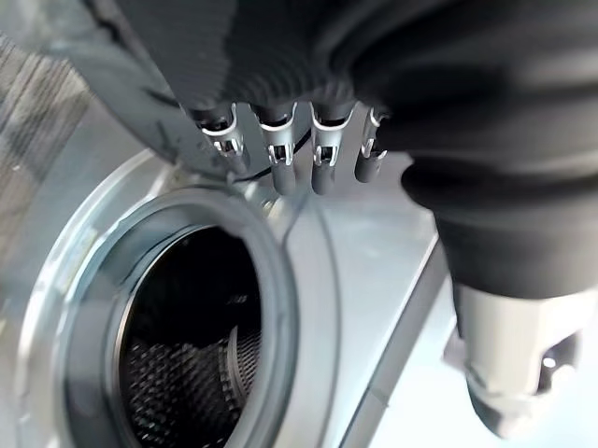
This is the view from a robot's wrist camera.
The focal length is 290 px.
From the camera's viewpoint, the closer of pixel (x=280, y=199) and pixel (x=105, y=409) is pixel (x=280, y=199).
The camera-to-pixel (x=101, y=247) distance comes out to 43cm.
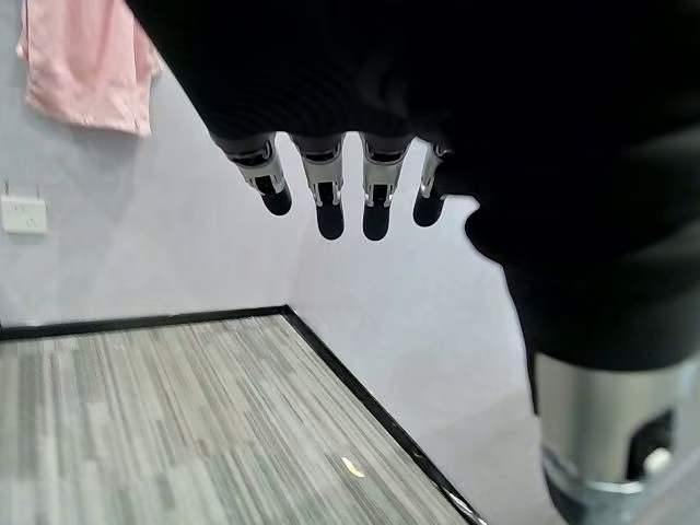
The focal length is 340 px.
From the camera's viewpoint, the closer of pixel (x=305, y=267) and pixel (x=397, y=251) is pixel (x=397, y=251).
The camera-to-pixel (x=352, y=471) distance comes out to 81cm.
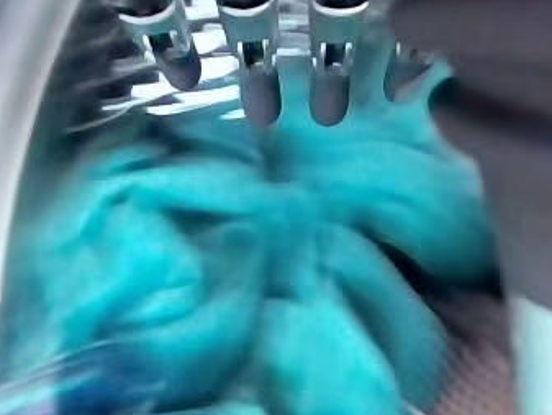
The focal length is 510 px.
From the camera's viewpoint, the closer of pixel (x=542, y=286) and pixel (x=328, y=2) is pixel (x=542, y=286).
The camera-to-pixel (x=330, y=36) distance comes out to 12cm.
